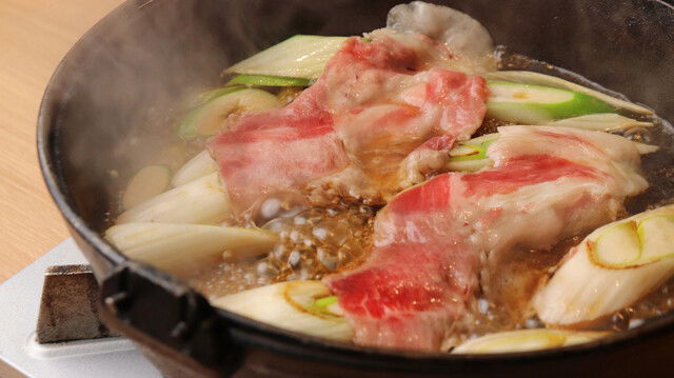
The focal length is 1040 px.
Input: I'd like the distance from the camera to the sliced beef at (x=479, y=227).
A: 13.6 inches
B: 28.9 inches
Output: A: 13.6 inches
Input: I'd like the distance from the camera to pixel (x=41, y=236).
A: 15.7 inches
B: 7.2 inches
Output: A: 15.7 inches
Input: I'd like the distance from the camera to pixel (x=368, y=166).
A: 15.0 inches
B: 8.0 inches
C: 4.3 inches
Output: A: 15.0 inches
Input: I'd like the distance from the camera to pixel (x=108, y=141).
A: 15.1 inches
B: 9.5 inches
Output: A: 15.1 inches
